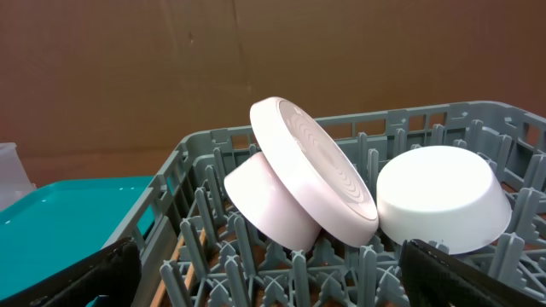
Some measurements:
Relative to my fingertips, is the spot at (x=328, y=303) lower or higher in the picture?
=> lower
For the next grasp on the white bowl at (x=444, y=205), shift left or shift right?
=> right
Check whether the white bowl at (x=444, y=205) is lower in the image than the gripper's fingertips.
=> no
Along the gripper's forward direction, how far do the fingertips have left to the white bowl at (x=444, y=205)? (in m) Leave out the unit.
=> 0.119
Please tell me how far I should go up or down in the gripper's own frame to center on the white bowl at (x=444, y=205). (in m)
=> 0.063 down
